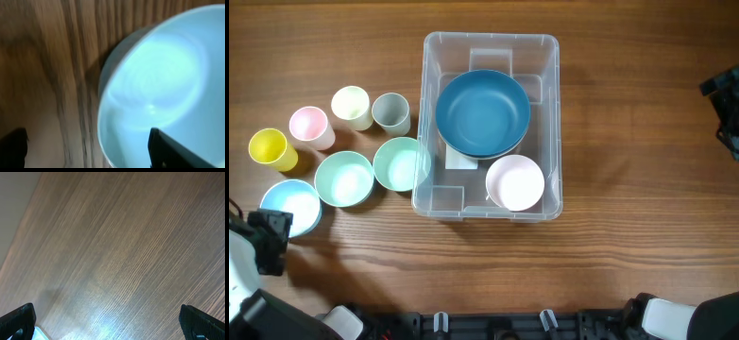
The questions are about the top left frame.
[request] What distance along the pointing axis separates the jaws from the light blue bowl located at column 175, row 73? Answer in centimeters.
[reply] I'd say 6.4 cm.
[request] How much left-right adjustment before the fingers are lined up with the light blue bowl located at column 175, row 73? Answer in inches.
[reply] Probably 2.9 in right.
